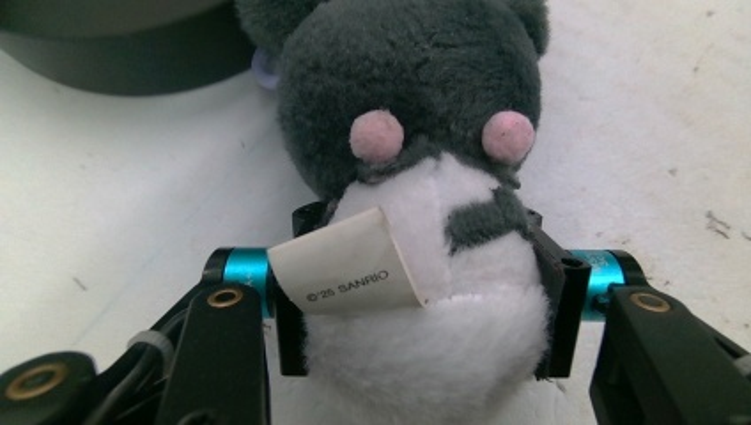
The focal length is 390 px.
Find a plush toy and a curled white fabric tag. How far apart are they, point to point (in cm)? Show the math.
Plush toy: pixel (408, 89), depth ≈ 6.9 cm
Curled white fabric tag: pixel (340, 270), depth ≈ 5.8 cm
Gap across the image ≈ 3.3 cm
Depth gap = 6.9 - 5.8 = 1.1 cm
Distance = √(gap across the image² + depth gap²) = √(3.3² + 1.1²) = 3.5 cm
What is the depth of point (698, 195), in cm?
12.5
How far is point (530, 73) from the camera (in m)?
0.073
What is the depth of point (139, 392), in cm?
5.8
